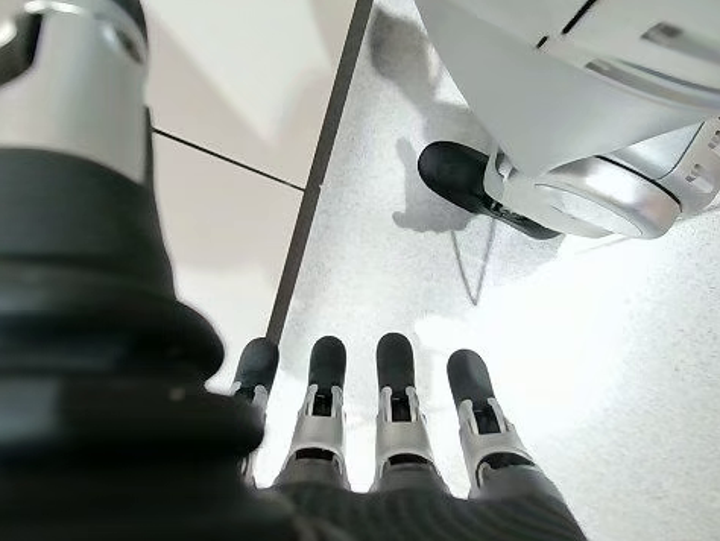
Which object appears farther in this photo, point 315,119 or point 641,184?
point 315,119

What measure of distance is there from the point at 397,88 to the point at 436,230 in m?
0.185

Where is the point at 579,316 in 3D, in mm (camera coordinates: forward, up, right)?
(572, -54, 258)

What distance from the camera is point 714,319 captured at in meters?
0.554

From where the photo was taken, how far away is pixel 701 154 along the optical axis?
0.956 ft

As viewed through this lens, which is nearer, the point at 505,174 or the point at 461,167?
the point at 505,174

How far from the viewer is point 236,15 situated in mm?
363

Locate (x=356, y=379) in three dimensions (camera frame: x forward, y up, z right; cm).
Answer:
(59.8, -13.7, -0.5)

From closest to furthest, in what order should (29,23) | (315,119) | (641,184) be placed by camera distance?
(29,23) → (641,184) → (315,119)

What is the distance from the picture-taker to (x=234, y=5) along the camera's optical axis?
1.171 ft

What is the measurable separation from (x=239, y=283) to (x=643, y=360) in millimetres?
465

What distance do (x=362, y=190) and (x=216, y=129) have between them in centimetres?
24.7

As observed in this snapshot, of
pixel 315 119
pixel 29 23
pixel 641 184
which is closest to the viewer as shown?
pixel 29 23

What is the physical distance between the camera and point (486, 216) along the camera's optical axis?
0.586 meters

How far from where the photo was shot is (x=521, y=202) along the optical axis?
413mm

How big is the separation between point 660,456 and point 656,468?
0.015 m

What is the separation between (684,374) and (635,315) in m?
0.083

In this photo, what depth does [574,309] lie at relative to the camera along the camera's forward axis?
0.572 meters

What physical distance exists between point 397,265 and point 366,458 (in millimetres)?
242

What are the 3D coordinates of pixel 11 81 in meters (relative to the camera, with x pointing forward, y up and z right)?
(0.062, 0.025, -0.046)

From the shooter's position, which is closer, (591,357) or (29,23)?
(29,23)

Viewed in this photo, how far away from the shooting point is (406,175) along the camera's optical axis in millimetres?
596

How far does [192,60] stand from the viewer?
0.336 metres
